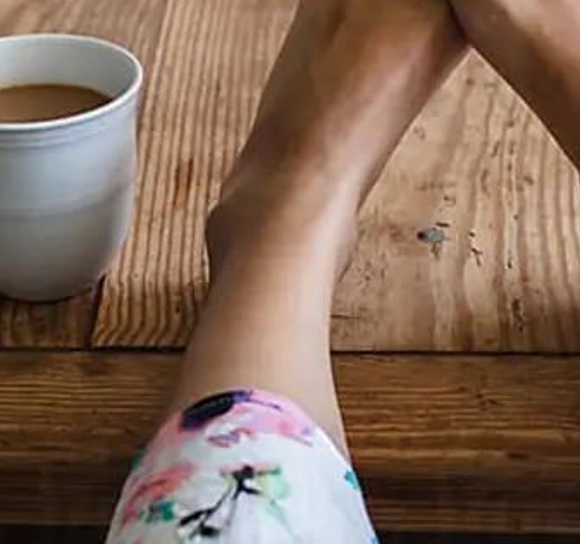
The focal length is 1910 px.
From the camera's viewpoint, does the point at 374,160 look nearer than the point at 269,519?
No

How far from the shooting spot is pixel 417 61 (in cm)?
99

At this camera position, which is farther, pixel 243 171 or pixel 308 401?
pixel 243 171

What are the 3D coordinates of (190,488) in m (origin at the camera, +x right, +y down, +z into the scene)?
(-0.04, 0.08, 0.72)

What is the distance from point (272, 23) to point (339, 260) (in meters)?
0.29

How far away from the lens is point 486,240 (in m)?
0.94

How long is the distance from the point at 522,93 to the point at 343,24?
0.10 m

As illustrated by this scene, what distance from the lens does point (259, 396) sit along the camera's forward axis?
0.77 metres

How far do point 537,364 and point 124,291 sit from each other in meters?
0.20

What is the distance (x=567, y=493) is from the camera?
0.81m

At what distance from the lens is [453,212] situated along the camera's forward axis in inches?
38.0

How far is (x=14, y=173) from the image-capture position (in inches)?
32.7

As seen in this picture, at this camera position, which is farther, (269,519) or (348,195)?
(348,195)

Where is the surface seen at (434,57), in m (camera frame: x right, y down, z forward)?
(0.08, -0.11, 1.00)

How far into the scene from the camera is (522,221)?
96 centimetres

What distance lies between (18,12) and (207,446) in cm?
51

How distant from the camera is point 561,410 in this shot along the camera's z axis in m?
0.82

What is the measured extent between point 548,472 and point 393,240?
18cm

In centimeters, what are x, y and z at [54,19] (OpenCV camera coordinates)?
(-14, -15, 117)

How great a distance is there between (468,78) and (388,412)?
33 centimetres

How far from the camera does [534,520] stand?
0.82m
